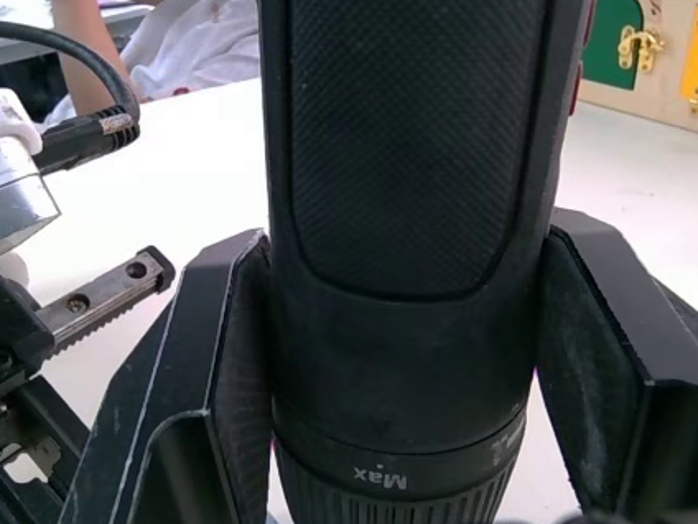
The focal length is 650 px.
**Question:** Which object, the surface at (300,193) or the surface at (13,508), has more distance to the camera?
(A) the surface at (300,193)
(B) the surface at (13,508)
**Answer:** B

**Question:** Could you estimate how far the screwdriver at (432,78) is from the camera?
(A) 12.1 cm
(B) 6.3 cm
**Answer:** B

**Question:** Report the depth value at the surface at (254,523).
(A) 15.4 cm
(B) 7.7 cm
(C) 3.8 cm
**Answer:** B

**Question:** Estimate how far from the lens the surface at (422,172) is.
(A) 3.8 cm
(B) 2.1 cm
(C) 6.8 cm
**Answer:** C

